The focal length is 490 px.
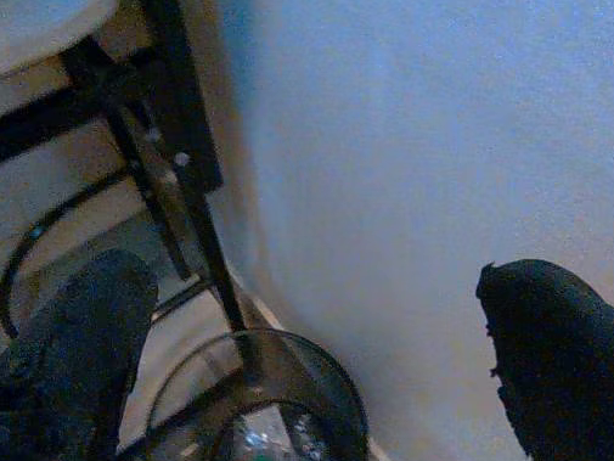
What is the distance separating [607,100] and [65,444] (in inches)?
7.88

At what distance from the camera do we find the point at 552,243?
0.798 feet

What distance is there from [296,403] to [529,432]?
0.71 metres

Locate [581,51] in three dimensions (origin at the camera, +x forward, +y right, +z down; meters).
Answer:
(0.181, 0.098, -0.064)

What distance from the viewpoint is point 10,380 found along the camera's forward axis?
59 mm

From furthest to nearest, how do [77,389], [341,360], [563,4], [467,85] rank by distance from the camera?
[341,360], [467,85], [563,4], [77,389]

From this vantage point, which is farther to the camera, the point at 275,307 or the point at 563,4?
the point at 275,307

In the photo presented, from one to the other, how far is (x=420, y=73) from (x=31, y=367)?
0.785ft

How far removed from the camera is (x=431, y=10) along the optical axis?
0.23 m

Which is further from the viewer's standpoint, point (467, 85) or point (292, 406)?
point (292, 406)

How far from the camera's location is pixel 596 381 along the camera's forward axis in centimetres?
7.1

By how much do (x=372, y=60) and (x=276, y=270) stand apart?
40.7 centimetres

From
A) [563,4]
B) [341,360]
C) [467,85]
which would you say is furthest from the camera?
[341,360]

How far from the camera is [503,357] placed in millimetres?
94

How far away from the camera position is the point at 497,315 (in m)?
0.10

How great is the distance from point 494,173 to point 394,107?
0.07m

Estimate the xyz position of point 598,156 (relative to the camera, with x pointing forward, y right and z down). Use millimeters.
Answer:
(199, 114, -29)

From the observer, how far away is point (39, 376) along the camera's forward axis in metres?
0.06

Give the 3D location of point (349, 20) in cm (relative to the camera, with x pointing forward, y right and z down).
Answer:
(28.1, 2.4, -11.9)

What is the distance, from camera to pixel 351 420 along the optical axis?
620 mm

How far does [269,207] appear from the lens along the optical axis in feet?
1.85

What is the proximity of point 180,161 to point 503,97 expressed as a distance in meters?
0.28
